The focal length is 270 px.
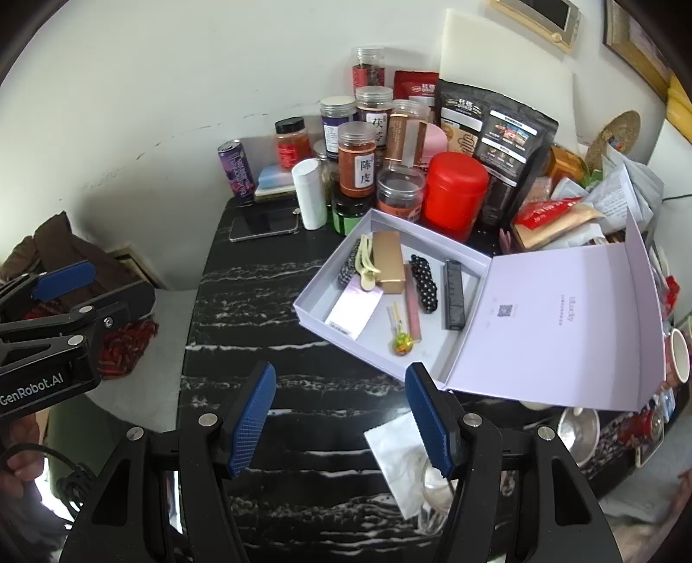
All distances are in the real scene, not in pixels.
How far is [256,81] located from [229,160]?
17.9cm

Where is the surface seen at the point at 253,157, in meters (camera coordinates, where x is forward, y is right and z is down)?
(0.523, -0.198, -0.311)

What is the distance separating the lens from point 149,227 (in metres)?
0.651

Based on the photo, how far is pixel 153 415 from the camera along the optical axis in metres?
0.576

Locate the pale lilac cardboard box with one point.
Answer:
(437, 373)

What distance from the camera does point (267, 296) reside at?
0.428 m

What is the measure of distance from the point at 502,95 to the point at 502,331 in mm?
370

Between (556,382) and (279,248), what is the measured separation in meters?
0.469

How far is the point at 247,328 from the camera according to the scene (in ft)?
1.309

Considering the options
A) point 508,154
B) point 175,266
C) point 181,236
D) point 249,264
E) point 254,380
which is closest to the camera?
point 254,380

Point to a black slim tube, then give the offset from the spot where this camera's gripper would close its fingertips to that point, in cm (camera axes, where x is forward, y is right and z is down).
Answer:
(454, 295), offset (24.9, 17.2, -3.7)

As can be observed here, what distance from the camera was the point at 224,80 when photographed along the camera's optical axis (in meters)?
0.360

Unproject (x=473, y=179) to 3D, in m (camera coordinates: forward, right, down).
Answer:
(0.333, 0.196, -0.171)

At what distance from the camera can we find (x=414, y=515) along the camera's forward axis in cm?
24.1

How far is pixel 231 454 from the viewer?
0.208ft

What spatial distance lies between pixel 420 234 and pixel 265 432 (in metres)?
0.384

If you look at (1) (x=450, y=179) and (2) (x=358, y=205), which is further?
(2) (x=358, y=205)

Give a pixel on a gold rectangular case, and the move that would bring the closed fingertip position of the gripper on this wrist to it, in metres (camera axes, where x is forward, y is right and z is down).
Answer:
[388, 263], offset (0.264, 0.071, -0.084)

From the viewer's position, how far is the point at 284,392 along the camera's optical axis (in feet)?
1.129

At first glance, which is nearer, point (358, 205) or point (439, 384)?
point (439, 384)
